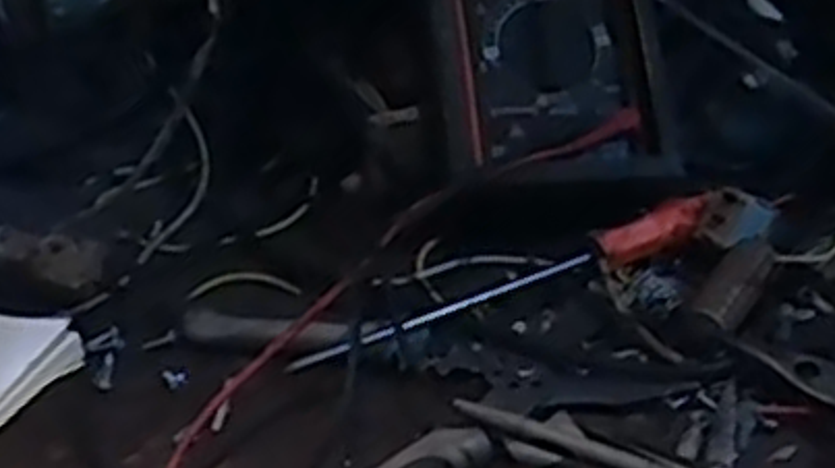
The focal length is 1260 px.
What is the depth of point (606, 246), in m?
0.517
